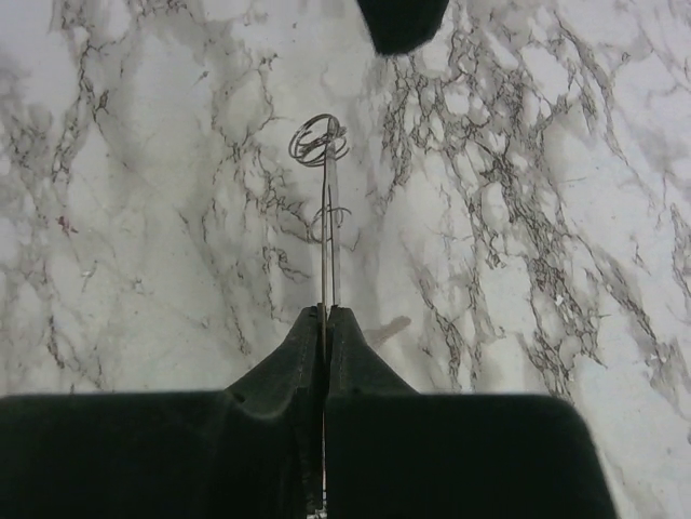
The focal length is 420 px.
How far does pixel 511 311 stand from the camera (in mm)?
302

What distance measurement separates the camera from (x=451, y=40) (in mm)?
354

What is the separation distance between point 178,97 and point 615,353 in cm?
36.5

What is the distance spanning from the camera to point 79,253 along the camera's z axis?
25.2 cm

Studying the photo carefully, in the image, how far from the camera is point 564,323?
1.012ft

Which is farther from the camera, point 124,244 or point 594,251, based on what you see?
point 594,251

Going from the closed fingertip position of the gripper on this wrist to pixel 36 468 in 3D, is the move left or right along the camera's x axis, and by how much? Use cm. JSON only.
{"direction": "left", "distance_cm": 1.7}

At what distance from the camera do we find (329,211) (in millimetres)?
292

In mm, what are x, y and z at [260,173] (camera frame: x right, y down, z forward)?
(-60, -61, 288)

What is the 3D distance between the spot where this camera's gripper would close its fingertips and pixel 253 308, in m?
0.13

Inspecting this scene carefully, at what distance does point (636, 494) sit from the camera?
287 mm

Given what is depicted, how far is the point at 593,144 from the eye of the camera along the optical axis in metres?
0.36

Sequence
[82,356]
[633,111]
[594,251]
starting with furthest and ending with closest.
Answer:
[633,111] → [594,251] → [82,356]

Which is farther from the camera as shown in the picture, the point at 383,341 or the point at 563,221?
the point at 563,221

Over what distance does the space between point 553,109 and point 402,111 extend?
0.14 meters

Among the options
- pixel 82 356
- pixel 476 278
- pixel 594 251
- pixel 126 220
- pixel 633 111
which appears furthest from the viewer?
pixel 633 111

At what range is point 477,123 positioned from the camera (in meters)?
0.34

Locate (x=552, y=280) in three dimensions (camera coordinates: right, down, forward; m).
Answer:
(0.152, 0.013, 0.315)

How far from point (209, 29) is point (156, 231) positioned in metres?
0.16

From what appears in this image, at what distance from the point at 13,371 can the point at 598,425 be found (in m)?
0.37

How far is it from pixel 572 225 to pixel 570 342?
9.2 centimetres

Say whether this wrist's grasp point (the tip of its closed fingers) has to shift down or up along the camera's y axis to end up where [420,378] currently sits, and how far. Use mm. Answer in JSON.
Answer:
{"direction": "down", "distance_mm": 56}

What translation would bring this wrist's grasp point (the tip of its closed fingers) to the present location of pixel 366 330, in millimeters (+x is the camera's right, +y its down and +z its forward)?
(17, 25, 127)

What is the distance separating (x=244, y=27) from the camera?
315 millimetres

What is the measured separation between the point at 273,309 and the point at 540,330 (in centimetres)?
19.0

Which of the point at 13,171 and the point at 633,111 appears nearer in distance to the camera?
the point at 13,171

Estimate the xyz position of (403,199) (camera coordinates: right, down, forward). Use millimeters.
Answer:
(39, -45, 306)
